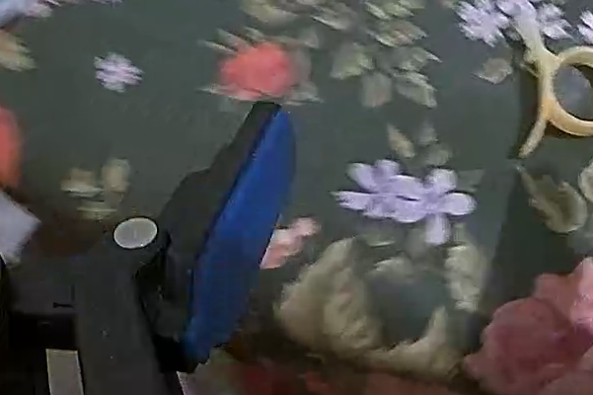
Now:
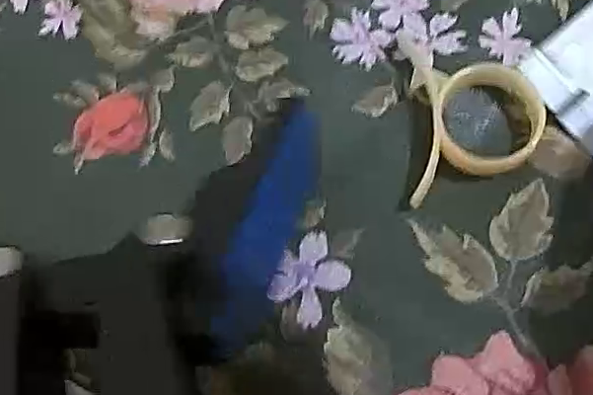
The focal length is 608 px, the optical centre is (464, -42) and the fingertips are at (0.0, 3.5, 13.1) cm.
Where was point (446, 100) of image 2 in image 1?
[554, 73]
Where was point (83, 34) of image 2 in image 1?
out of view
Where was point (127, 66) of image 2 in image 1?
[275, 23]
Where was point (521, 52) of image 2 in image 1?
out of view
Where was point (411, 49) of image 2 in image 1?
[525, 32]
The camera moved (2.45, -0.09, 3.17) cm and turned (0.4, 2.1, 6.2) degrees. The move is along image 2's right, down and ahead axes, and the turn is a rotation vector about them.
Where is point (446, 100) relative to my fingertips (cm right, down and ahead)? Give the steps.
Match in image 1: (554, 73)
Lens distortion: small
With the camera's turn undone = (554, 73) rotated by (-0.4, -2.1, -6.2) degrees = (544, 68)
Disparity in x = 544 - 446 = 98 px
Pixels from centre = 544 - 464 = 80 px
Depth = (focal length * move right - pixels from centre * move ahead) / disparity = (608 * 2.45 - 80 * 3.17) / 98 = (1489.6 - 253.6) / 98 = 1236 / 98 = 12.6 cm
Right of the camera = (x - centre x) * depth / focal length = (446 - 464) * 12.6 / 608 = -0.4 cm
Down from the camera = (y - centre y) * depth / focal length = (100 - (-42)) * 12.6 / 608 = 2.9 cm
From the fingertips = (right, down, depth) - fingertips = (-0.4, 2.9, 12.6) - (0.0, 3.5, 13.1) = (-0.4, -0.6, -0.5) cm
Would closing now pinch that exact spot? yes
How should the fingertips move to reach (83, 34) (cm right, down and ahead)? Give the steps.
Match in image 1: out of view, so can't triangulate
Estimated depth ≈ 12.7 cm
Right of the camera ≈ -9.4 cm
Down from the camera ≈ 1.9 cm
From the fingertips = (right, down, depth) - fingertips = (-9.4, 1.9, 12.7) - (0.0, 3.5, 13.1) = (-9.4, -1.6, -0.4) cm
Would closing now pinch that exact spot? no
